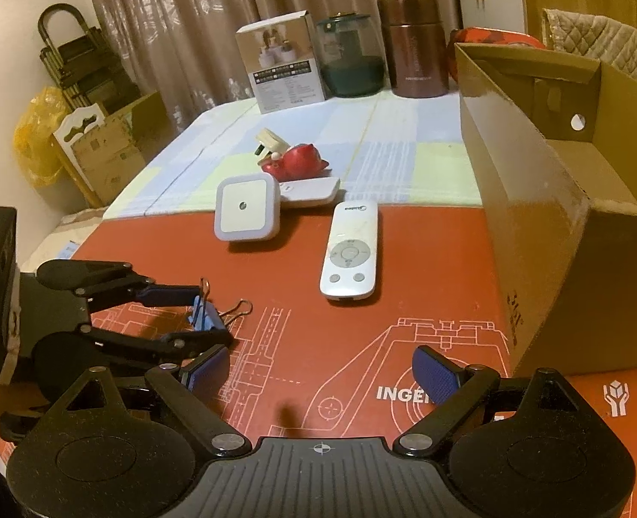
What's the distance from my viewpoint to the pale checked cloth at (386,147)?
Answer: about 38.8 cm
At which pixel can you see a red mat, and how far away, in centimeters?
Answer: (365,328), 21.5 cm
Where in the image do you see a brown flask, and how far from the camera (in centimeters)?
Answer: (413,44), 43.2 cm
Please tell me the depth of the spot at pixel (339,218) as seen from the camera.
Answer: about 28.5 cm
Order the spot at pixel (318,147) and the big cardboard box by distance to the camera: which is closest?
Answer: the big cardboard box
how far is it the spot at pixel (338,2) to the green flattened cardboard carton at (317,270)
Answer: not in this picture
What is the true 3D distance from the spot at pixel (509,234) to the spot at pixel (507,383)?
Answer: about 12.8 cm
